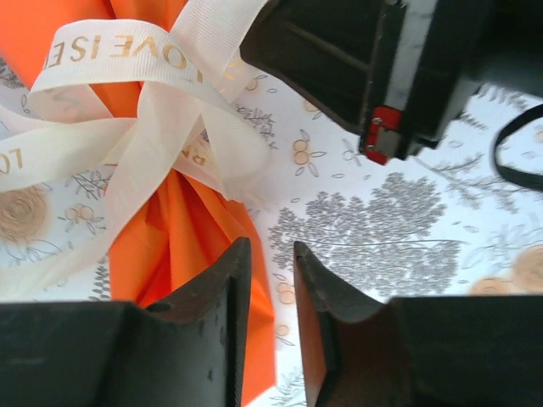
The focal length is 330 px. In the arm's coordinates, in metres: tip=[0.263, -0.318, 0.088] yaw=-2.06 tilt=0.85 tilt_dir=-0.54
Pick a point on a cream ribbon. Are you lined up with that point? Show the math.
Cream ribbon: pixel (136, 50)
Spot straight below the gripper: (266, 228)
Offset right in the picture ≈ -0.048 m
Offset up in the picture ≈ 0.073 m
Picture right, in the arm's axes = (cos(yaw), sin(yaw)) = (cos(-2.06), sin(-2.06)) = (-0.470, -0.883)
Picture up, in the arm's axes = (-sin(yaw), cos(yaw)) = (0.883, -0.470)
Move = offset right · picture right + offset up · picture up = -0.048 · (-0.470, -0.883) + 0.073 · (0.883, -0.470) = (0.087, 0.008) m
New position = tip + move = (0.263, -0.318) + (0.087, 0.008) = (0.350, -0.310) m
Length of the move = √(0.087² + 0.008²) = 0.087 m
Lined up (within 0.02 m)? 0.087 ≥ 0.02, so no
